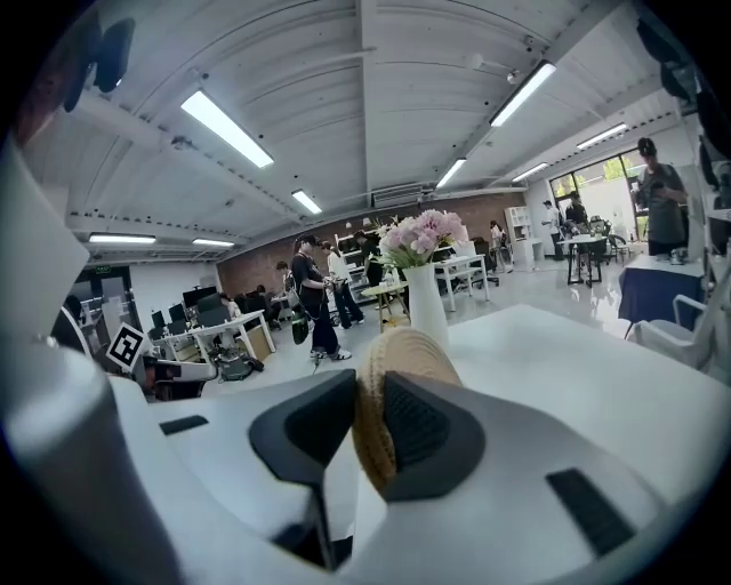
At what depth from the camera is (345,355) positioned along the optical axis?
2030 millimetres

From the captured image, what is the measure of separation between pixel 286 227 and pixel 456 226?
5.317m

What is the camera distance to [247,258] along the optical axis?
4689 mm

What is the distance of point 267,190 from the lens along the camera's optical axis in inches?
107.53

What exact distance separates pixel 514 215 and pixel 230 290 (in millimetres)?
9310

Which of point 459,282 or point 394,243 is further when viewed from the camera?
point 459,282

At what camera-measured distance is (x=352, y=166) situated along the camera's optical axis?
279.7cm

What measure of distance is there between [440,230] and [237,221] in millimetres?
4845

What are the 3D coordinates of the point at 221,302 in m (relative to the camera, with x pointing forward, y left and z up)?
(2.199, 2.339, -0.225)

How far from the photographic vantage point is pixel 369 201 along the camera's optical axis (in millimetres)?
4332

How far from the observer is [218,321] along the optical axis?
6.776 ft

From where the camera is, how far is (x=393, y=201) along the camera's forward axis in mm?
4342

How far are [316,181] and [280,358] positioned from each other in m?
3.280

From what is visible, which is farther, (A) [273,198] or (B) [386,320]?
(A) [273,198]

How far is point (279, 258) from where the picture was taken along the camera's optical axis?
15.471 feet

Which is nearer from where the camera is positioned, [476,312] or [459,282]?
[476,312]

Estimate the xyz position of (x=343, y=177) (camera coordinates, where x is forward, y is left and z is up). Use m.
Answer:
(3.154, 0.558, 2.252)

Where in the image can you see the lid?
(395, 360)
